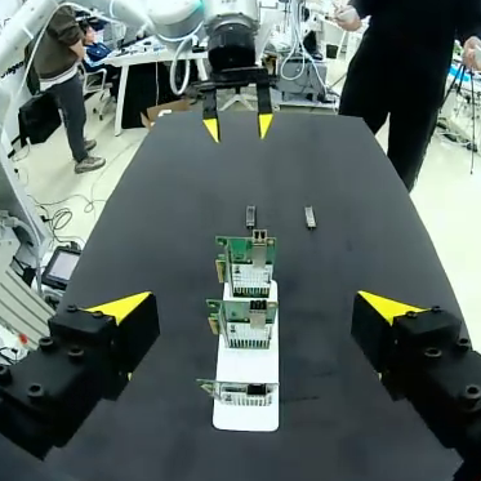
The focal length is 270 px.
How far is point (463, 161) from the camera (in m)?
2.189
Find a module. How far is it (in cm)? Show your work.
Location: (246, 261)
Opposite edges: (215, 263), (274, 263)
Size in pixels = 274 - 215 = 59 px
Actual size ≈ 6.8 cm
Distance from the camera = focal length · actual size / size in pixels = 270 · 6.8 / 59 = 31.1 cm
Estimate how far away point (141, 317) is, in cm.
9.0
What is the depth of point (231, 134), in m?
0.727
